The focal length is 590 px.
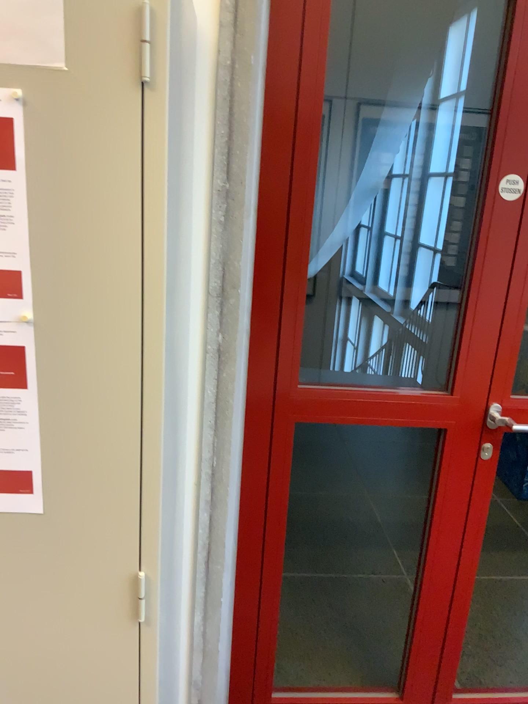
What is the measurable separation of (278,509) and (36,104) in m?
1.19

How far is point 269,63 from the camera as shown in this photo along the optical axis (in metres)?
1.28

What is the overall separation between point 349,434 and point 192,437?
2545 mm

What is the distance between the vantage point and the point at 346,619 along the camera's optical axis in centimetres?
224

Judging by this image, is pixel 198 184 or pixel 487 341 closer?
pixel 198 184

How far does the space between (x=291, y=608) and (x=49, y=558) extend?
1582 millimetres

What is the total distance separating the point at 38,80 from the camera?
73cm

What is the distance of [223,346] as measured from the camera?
1.37 meters

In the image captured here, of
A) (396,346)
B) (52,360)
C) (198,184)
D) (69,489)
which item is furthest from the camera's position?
(396,346)

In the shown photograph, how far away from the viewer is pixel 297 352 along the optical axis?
153 cm

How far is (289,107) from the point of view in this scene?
4.28ft

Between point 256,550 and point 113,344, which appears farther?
point 256,550

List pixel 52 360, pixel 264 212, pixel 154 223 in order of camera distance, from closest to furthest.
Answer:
pixel 154 223
pixel 52 360
pixel 264 212

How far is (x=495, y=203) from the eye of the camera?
4.44 ft

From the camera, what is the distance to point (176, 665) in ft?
5.31

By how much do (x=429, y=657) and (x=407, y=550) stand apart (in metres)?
0.96

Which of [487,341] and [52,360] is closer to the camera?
[52,360]

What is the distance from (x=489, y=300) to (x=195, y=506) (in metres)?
0.90

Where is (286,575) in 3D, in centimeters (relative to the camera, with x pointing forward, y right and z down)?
(247, 10, 97)

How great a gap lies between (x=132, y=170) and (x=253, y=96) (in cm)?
62

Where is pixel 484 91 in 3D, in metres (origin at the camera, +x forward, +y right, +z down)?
(1.40, 0.53, -0.61)

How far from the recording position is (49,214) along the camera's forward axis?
77cm

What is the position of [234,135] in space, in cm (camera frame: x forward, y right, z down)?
(126, -6, -45)
